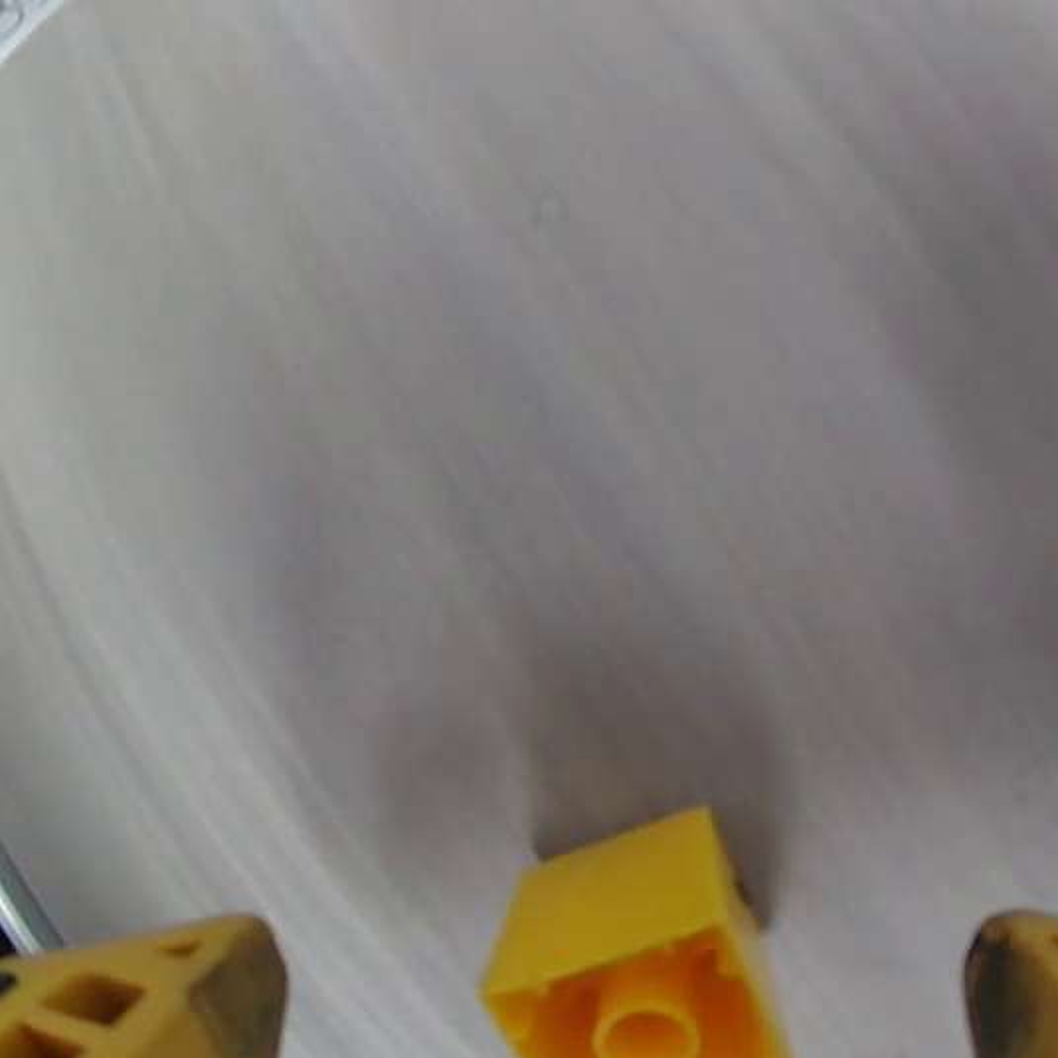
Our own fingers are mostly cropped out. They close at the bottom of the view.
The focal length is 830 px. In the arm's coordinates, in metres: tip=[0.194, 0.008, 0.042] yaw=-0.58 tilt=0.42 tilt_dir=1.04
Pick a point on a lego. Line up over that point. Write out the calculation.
Lego: pixel (627, 987)
Going straight down, the gripper lands at: (629, 963)
Offset right in the picture ≈ 0.000 m
Offset up in the picture ≈ -0.004 m
Picture right, in the arm's axes = (cos(yaw), sin(yaw)) = (cos(-0.58), sin(-0.58)) = (0.836, -0.548)
Picture up, in the arm's axes = (-sin(yaw), cos(yaw)) = (0.548, 0.836)
Move = offset right × picture right + offset up × picture up = 0.000 × (0.836, -0.548) + (-0.004) × (0.548, 0.836) = (-0.002, -0.003) m
Target = tip + move = (0.194, 0.008) + (-0.002, -0.003) = (0.192, 0.005) m
Distance to move = √((-0.002)² + (-0.003)²) = 0.004 m
Already lined up (within 0.02 m)? 0.004 < 0.02, so yes
